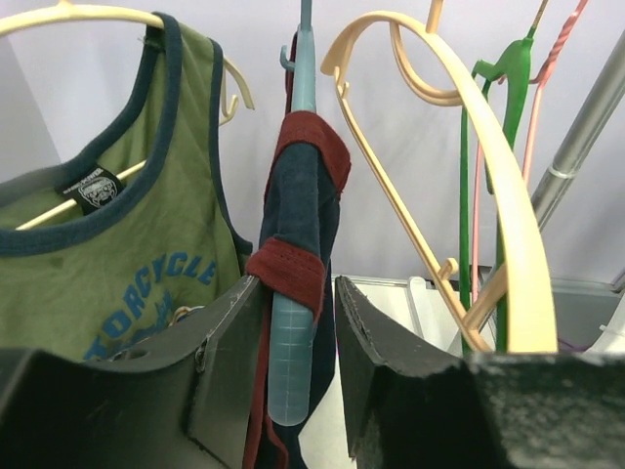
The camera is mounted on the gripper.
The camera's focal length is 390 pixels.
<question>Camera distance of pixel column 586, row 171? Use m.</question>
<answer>~0.609 m</answer>
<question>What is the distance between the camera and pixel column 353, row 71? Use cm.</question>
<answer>~52.8 cm</answer>
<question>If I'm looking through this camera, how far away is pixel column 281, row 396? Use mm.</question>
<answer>~138 mm</answer>
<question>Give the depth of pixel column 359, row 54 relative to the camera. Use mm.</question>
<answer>~513 mm</answer>
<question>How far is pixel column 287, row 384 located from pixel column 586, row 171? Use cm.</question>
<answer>~67.2 cm</answer>
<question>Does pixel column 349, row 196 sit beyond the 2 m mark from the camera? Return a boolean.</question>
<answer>False</answer>
